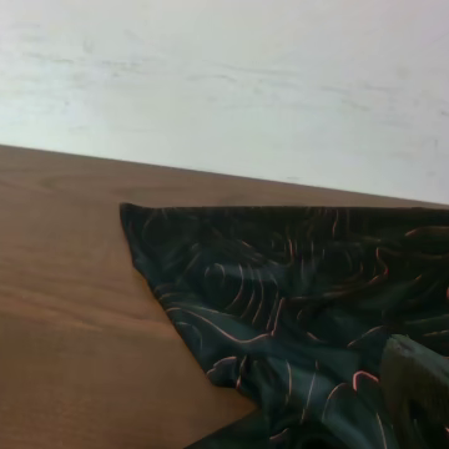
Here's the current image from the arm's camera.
forward reach from the gripper tips to the black fabric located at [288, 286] (cm):
25.0
sideways move to the black fabric (cm):
right 10.2
